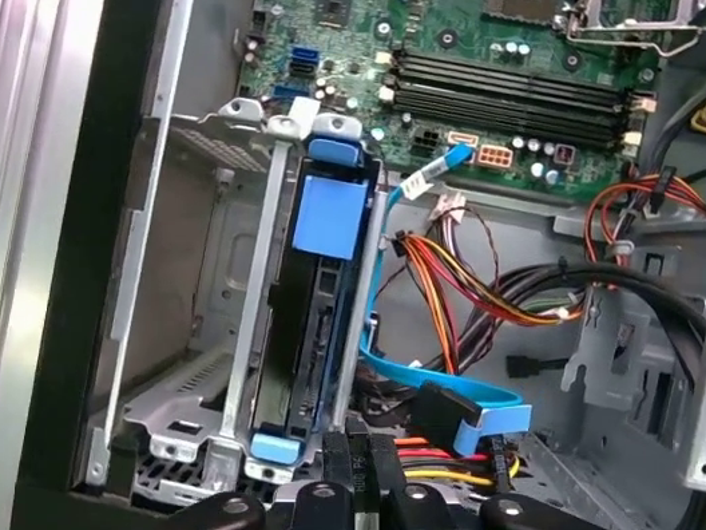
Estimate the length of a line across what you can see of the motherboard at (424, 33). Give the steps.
True size ≈ 24.2 cm
Opposite edges: (258, 9), (658, 69)
Size in the image = √((658 − 258)² + (69 − 9)²) = 404 px
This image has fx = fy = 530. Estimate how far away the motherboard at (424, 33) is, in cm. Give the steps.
Distance from the camera = focal length × true size / size in the image = 530 × 24.2 / 404 = 31.7 cm
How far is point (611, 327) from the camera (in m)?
0.274
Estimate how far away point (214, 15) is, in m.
0.275
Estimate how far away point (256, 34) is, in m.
0.319
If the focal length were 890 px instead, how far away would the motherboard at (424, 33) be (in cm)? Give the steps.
Distance from the camera = focal length × true size / size in the image = 890 × 24.2 / 404 = 53.3 cm
